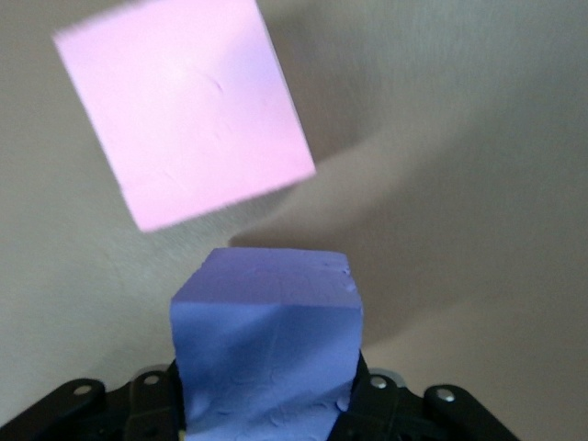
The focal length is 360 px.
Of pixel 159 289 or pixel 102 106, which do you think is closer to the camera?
pixel 102 106

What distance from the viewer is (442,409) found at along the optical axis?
3.93 inches

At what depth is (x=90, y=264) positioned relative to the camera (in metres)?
0.182

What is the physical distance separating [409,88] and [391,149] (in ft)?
0.089

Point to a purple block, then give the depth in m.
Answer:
[266,339], 0.113 m

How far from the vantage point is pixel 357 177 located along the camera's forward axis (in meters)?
0.165

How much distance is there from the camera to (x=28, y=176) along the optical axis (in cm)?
17.4

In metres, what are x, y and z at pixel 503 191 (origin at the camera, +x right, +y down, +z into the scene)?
(0.095, -0.015, 0.162)

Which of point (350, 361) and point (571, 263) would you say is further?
point (571, 263)

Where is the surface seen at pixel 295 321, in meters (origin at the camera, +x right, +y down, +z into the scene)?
(0.000, 0.030, 0.111)

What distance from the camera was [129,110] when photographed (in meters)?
0.106

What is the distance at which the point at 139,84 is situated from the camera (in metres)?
0.104

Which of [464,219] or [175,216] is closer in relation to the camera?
[175,216]

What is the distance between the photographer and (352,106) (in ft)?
0.521

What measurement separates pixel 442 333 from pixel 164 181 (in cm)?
14.9

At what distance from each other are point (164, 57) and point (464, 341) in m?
0.179

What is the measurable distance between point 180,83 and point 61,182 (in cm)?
11.1

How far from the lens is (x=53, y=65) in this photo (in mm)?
163
